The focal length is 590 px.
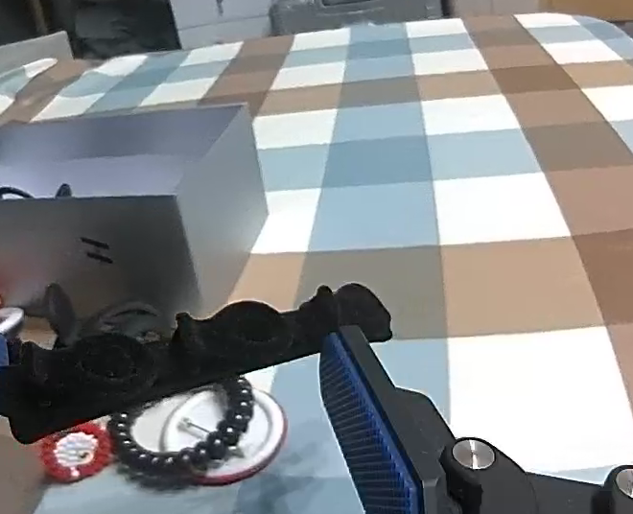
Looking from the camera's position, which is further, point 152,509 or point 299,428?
point 299,428

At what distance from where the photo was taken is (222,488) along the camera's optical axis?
175mm

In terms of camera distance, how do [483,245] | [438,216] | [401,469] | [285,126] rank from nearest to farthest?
[401,469] < [483,245] < [438,216] < [285,126]

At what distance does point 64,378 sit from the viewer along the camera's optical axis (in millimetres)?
97

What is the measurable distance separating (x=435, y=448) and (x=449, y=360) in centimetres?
13.0

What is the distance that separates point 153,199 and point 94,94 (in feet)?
1.456

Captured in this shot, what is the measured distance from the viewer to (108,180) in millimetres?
321

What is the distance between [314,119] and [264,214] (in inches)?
5.74

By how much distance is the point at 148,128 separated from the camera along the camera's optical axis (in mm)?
296

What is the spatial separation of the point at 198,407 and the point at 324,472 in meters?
0.053

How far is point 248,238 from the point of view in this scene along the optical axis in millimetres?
282

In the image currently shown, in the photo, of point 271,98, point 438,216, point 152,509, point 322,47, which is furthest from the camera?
point 322,47

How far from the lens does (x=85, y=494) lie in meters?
0.173

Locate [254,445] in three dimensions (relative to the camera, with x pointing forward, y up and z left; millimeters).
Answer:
(186, -61, 18)

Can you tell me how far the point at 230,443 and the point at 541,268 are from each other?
0.150 m

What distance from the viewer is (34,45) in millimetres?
684

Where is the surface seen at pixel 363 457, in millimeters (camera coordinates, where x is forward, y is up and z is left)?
(95, -33, -9)

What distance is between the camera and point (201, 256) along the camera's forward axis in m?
0.227

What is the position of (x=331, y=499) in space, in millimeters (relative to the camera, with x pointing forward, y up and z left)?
(169, -73, -8)

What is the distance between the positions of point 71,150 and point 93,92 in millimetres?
318

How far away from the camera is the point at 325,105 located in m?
0.447

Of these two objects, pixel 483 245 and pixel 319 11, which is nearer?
pixel 483 245

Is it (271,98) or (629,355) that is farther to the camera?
(271,98)
